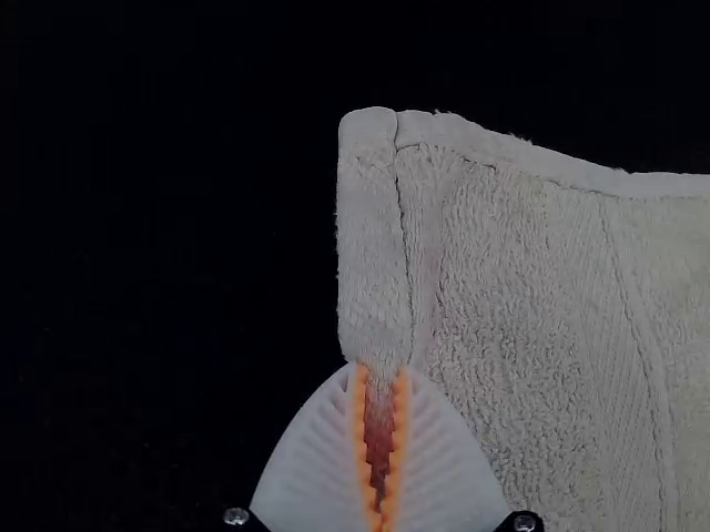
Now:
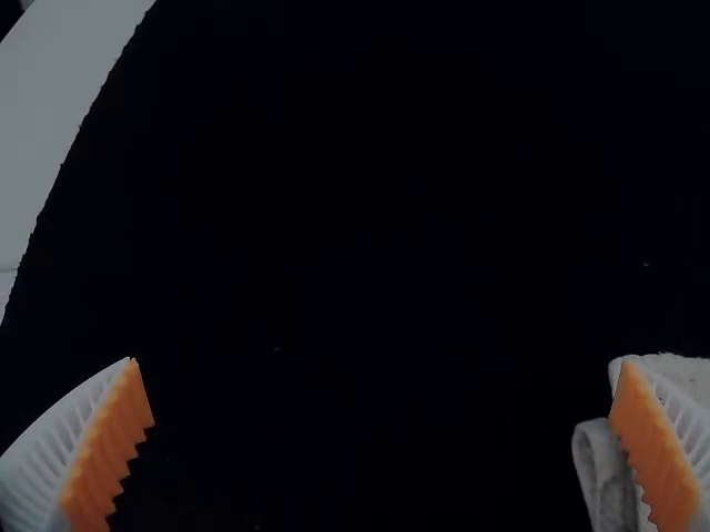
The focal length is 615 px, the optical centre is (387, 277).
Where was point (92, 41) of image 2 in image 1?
out of view
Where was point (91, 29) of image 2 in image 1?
out of view
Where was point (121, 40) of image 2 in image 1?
out of view
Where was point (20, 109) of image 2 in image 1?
out of view
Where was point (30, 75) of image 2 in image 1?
out of view
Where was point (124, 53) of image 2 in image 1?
out of view
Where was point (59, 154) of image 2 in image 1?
out of view
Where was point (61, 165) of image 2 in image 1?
out of view
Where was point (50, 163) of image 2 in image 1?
out of view
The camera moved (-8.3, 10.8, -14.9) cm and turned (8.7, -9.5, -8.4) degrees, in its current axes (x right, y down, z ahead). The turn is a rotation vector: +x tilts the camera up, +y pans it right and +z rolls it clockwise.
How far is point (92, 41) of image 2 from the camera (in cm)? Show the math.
In image 1: out of view, so can't triangulate
Estimated depth ~ 41.9 cm
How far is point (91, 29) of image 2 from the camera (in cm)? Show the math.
In image 1: out of view, so can't triangulate
Estimated depth ~ 43.4 cm
